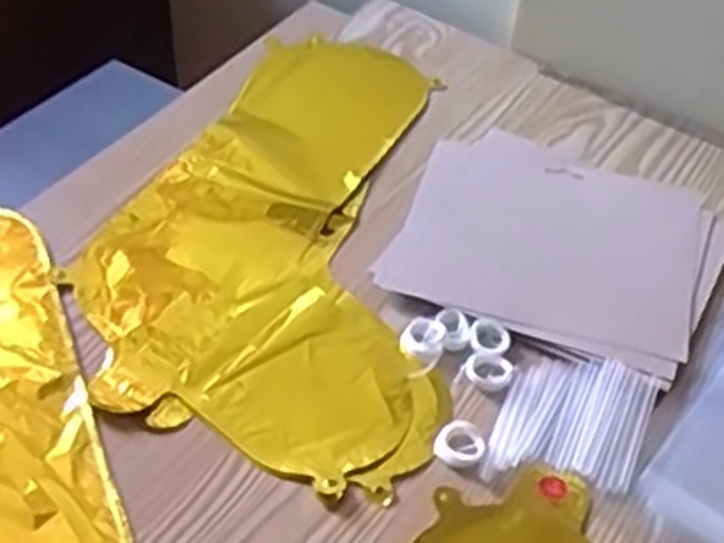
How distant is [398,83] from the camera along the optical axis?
2.725ft

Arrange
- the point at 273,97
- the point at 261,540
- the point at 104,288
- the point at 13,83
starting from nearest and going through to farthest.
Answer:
the point at 261,540 → the point at 104,288 → the point at 273,97 → the point at 13,83

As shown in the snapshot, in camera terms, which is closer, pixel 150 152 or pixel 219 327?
pixel 219 327

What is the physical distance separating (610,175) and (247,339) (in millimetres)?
305

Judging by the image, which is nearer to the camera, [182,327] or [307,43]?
[182,327]

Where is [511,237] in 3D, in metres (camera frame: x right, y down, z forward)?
(0.101, -0.023, 0.685)

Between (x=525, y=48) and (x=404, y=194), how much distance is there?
0.225m

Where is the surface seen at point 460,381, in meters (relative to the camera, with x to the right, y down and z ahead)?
(0.059, 0.066, 0.611)

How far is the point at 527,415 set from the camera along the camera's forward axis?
0.589 metres

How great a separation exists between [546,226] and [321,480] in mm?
251

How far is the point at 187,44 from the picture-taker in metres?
1.256

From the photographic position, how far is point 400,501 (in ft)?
1.804

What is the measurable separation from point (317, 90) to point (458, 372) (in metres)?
0.311

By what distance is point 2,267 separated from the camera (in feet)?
2.173

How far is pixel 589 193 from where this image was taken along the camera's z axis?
2.397 ft

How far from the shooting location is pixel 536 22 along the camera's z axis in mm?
854

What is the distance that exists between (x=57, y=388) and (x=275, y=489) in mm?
143

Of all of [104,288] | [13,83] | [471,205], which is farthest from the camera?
[13,83]

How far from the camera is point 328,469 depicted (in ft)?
1.836

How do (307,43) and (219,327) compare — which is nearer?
(219,327)

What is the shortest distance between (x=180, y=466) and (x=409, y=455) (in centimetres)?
12.9

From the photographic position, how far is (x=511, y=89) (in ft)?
2.740

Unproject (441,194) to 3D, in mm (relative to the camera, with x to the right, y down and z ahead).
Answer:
(57, -55, 728)
